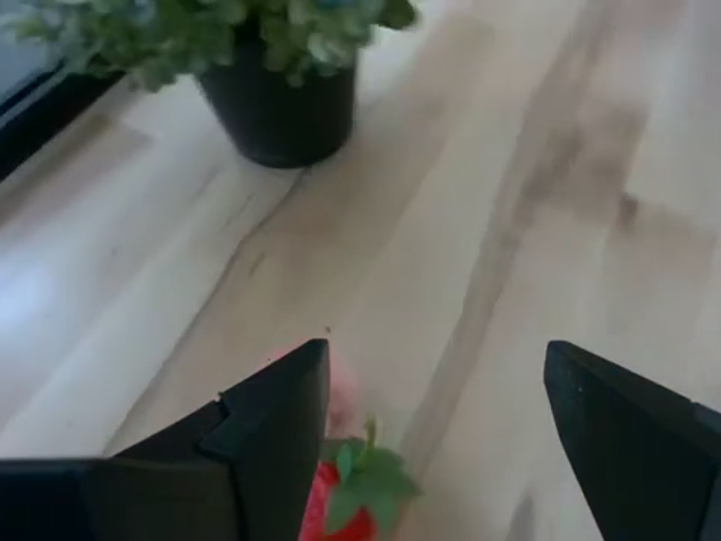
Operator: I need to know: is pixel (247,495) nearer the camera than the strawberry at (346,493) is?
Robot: Yes
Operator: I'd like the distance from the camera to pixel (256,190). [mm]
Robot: 242
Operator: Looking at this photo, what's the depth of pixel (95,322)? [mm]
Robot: 209
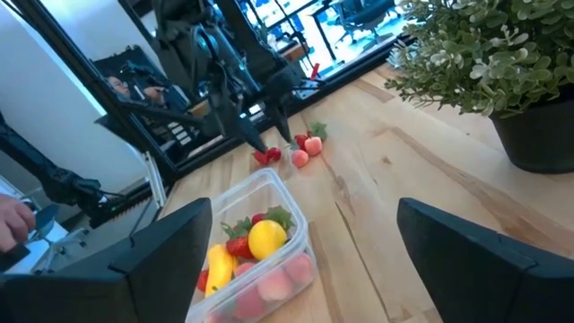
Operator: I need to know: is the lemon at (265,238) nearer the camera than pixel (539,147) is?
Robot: No
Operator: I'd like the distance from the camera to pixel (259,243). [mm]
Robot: 316
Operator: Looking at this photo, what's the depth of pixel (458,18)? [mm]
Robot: 204
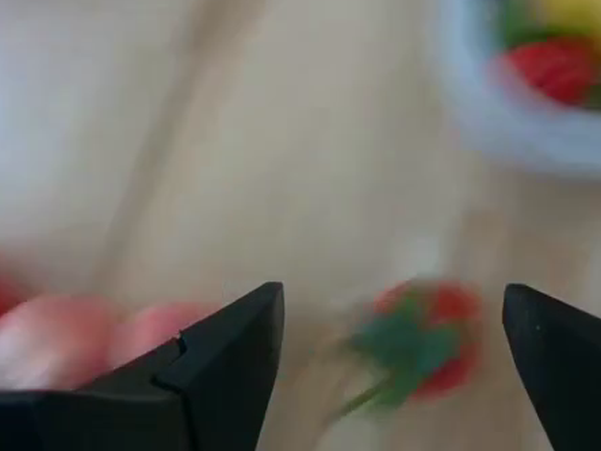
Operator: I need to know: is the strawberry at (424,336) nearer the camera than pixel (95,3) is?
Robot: Yes
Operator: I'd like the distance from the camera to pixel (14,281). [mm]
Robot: 153
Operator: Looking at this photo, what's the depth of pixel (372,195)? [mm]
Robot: 147
